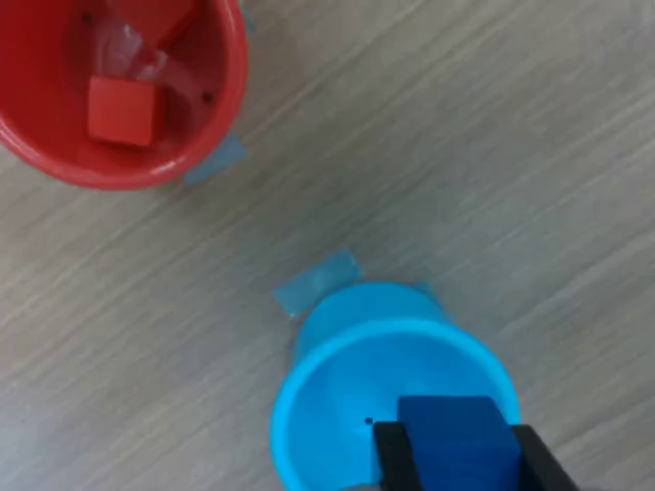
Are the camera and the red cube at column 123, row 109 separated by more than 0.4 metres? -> no
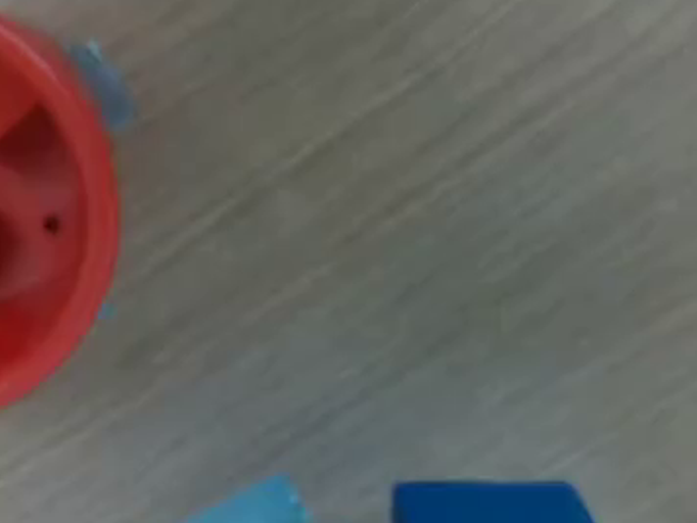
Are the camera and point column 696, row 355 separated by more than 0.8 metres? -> no
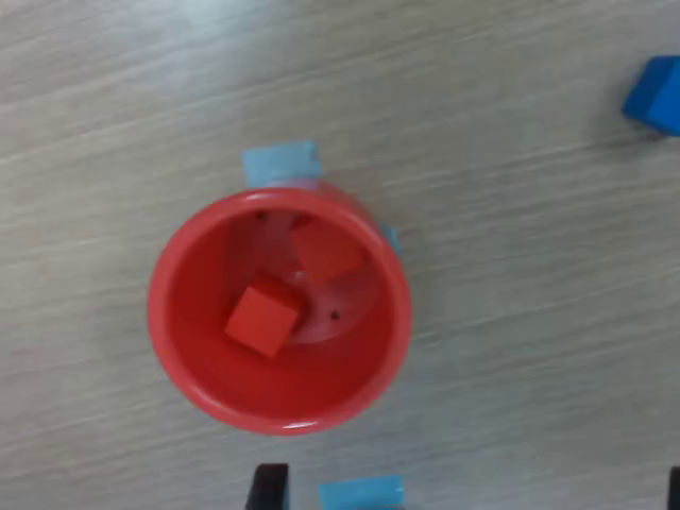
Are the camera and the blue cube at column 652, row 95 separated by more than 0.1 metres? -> yes
